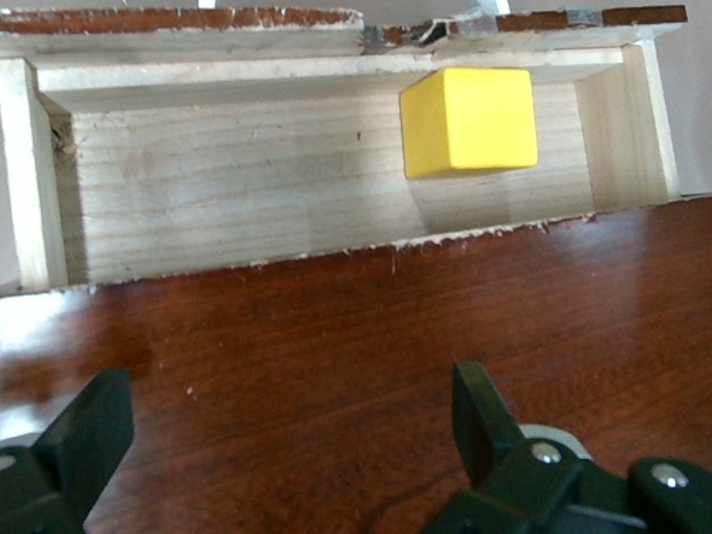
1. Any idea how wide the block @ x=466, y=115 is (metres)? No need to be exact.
It measures about 0.07 metres.
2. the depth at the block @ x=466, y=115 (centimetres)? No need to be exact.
I'd estimate 26 centimetres.
